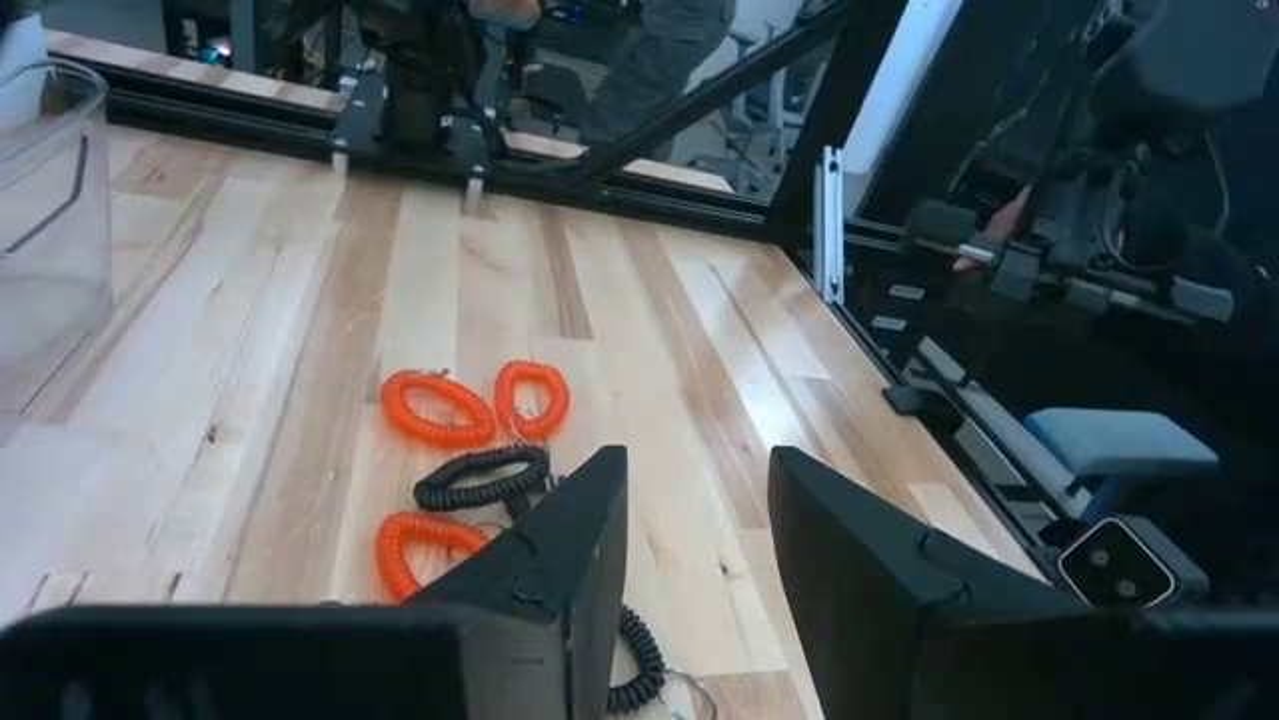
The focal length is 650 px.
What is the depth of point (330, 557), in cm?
25.5
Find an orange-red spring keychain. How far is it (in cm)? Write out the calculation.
Location: (446, 437)
Edges: (383, 402), (492, 417)
Size in pixels = sqrt((492 - 383)^2 + (417 - 402)^2) = 110 px
True size: about 5.4 cm
Distance = focal length * true size / size in pixels = 650 * 5.4 / 110 = 31.9 cm
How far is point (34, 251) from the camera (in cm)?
25.3
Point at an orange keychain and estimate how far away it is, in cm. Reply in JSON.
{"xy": [406, 529], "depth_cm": 26.8}
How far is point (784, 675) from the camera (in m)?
0.270
